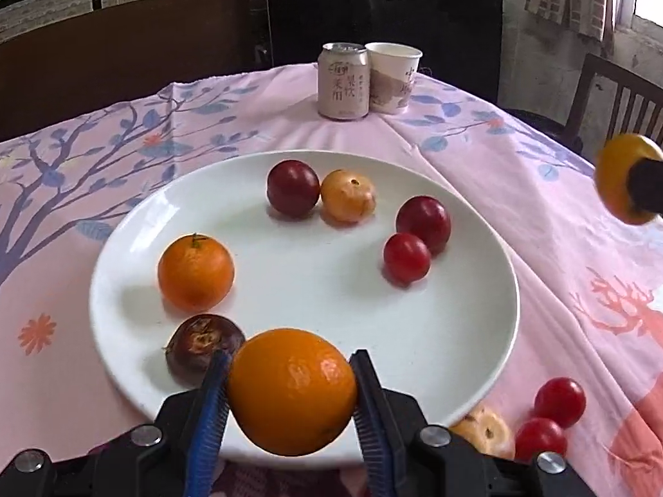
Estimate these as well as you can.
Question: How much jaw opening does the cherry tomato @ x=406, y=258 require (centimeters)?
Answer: 3 cm.

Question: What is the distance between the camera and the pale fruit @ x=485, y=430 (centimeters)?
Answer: 15 cm.

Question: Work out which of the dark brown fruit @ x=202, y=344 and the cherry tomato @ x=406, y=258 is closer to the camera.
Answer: The dark brown fruit.

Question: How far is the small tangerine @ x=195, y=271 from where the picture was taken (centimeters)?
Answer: 21 cm.

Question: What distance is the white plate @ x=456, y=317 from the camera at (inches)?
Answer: 9 in.

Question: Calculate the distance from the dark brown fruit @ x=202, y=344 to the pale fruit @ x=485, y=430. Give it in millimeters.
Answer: 141 mm.

